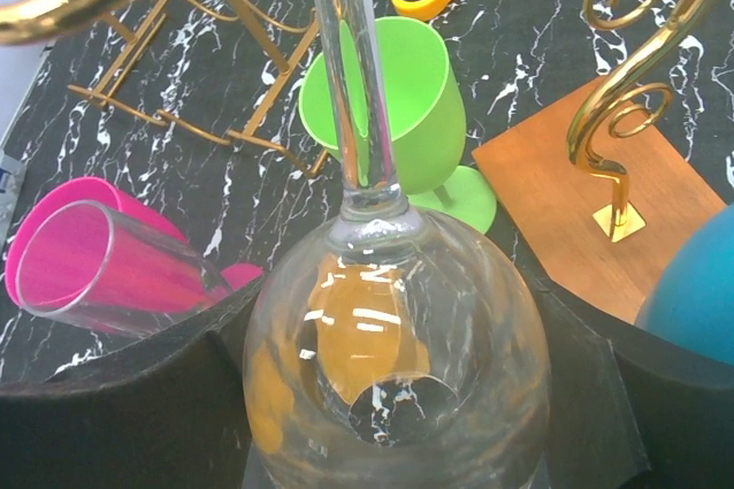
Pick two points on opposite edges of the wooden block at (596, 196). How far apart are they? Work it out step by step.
Real size ≈ 12.2 cm
Edges: (535, 253), (662, 136)
Size in pixels = √((662 − 535)² + (253 − 136)²) = 173 px
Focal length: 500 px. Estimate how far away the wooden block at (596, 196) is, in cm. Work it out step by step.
Distance from the camera = focal length × real size ÷ size in pixels = 500 × 12.2 ÷ 173 = 35.3 cm
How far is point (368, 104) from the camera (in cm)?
8.4
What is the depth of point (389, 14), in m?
0.508
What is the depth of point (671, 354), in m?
0.082
